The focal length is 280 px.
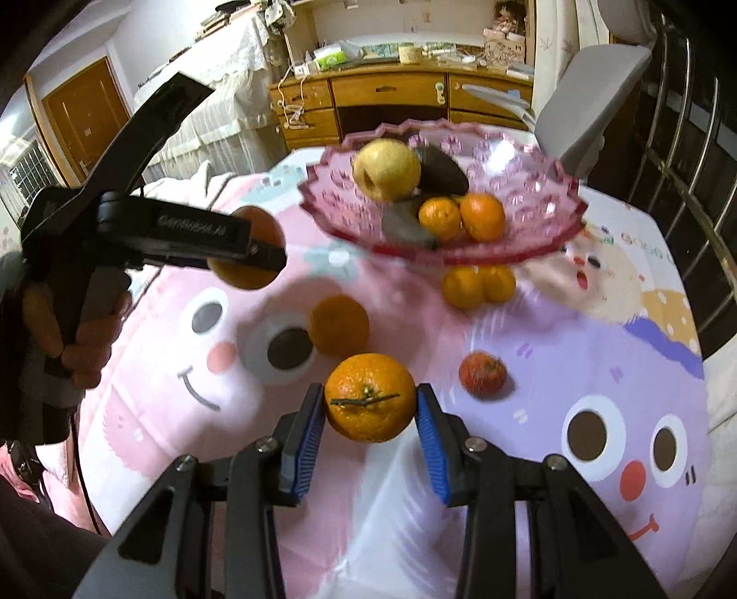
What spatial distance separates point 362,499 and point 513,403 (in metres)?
0.12

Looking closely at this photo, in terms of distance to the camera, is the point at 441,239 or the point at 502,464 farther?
the point at 441,239

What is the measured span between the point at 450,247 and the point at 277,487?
0.24 metres

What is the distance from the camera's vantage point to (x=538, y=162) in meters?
0.24

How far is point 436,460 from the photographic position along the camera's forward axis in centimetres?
7.5

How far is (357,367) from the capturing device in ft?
0.37

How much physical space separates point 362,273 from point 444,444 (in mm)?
202

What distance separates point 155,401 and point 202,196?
0.72 metres

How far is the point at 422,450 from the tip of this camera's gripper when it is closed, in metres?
0.07

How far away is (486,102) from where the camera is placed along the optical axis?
758 millimetres

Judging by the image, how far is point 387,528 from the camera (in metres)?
0.14

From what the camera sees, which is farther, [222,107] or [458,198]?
[222,107]

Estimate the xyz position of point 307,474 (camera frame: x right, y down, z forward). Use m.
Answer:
(-0.019, 0.048, 0.074)

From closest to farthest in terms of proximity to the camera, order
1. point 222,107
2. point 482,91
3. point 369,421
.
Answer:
point 369,421 → point 482,91 → point 222,107

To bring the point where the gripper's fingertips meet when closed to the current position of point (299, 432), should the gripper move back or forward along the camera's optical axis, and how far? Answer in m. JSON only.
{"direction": "back", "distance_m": 0.047}

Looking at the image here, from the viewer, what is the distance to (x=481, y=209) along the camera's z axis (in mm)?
225

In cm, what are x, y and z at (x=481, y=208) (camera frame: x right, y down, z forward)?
(10.0, -9.8, 22.6)

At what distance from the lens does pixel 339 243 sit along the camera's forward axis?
28.8cm

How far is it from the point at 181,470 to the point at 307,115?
4.659 ft

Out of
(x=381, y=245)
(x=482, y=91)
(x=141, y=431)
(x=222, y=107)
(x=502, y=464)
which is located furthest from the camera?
(x=222, y=107)

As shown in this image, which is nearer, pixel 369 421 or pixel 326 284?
pixel 369 421

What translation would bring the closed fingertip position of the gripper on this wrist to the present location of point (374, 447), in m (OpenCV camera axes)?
(0.002, 0.050, 0.045)

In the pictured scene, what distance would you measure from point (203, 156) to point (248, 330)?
1673 mm

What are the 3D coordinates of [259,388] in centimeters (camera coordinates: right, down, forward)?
(-8.8, 5.7, 20.8)

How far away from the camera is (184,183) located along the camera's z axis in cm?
80.3

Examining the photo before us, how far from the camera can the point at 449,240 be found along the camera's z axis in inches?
9.93

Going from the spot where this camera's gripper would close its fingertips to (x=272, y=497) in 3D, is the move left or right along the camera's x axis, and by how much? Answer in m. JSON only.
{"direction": "left", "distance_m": 0.027}
